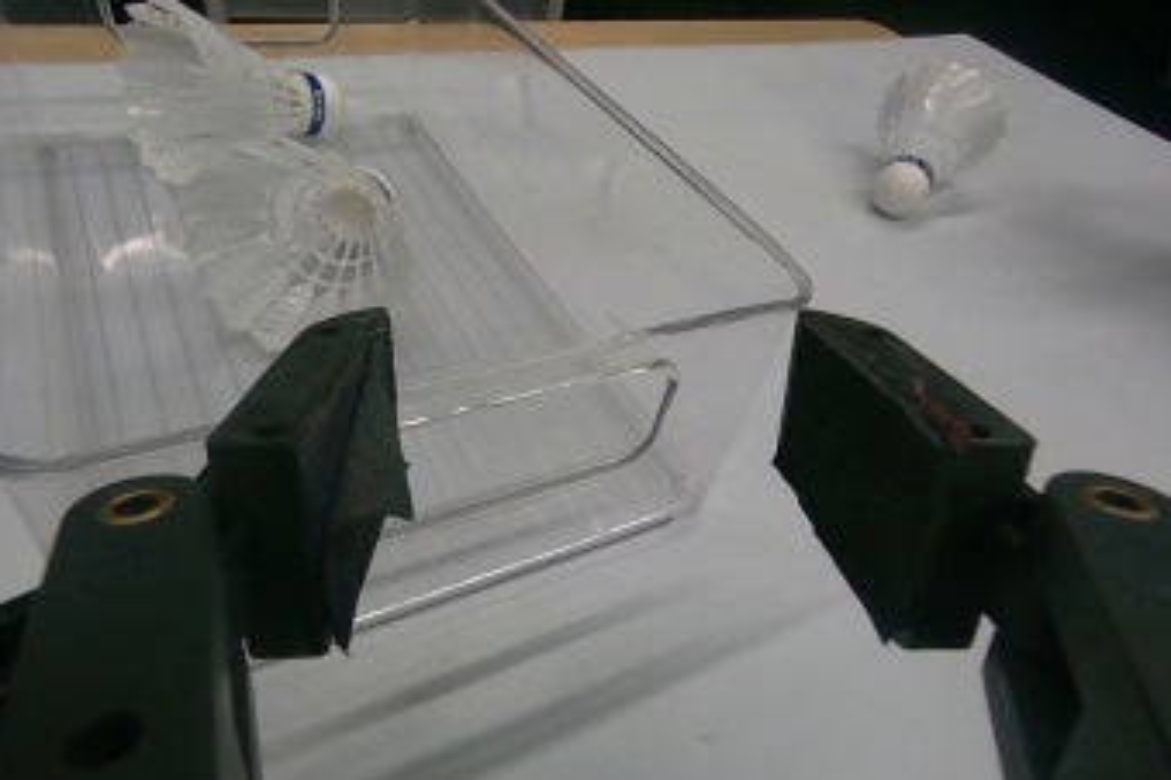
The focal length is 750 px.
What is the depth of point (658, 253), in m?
0.22
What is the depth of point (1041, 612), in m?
0.07
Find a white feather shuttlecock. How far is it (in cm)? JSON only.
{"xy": [288, 215], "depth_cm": 24.2}
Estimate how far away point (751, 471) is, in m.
0.23
